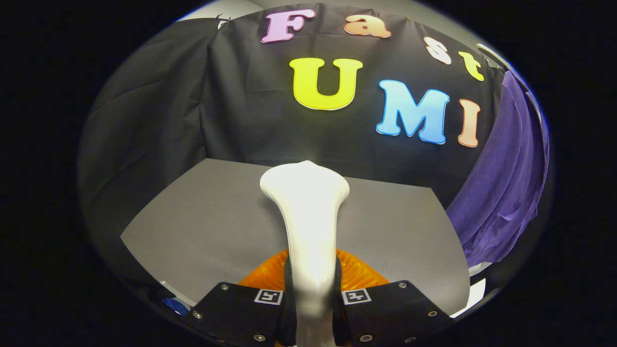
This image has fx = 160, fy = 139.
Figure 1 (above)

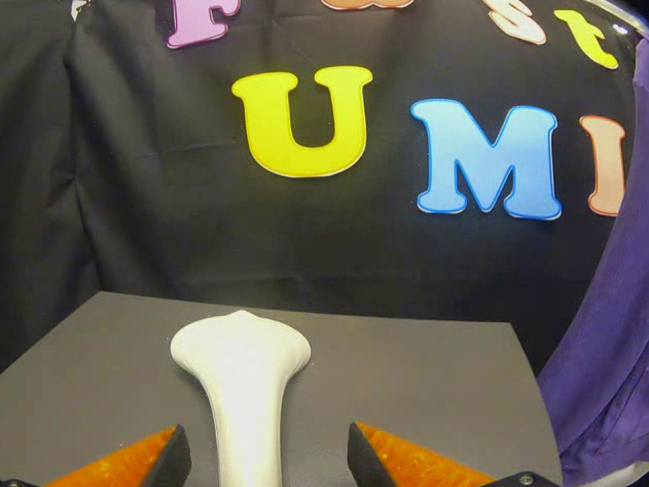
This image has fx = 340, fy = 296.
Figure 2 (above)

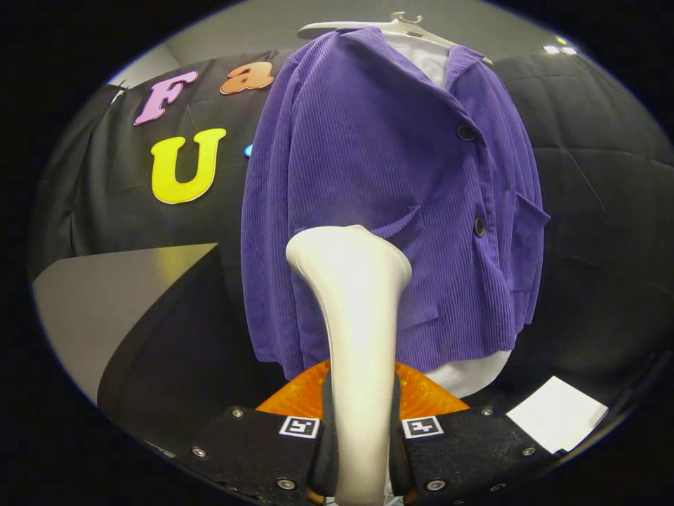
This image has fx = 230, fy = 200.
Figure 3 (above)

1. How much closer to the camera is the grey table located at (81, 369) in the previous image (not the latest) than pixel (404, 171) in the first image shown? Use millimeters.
402
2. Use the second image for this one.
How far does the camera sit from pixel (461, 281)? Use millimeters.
744
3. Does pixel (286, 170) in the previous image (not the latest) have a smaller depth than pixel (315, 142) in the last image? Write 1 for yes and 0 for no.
0
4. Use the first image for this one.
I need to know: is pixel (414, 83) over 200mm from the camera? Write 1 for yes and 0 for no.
1
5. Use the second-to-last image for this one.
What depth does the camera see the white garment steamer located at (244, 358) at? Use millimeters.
231
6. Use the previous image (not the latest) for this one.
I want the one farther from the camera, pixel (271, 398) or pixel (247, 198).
pixel (247, 198)
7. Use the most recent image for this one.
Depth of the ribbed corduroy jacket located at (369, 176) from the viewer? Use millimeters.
196
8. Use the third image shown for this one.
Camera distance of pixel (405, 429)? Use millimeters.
55
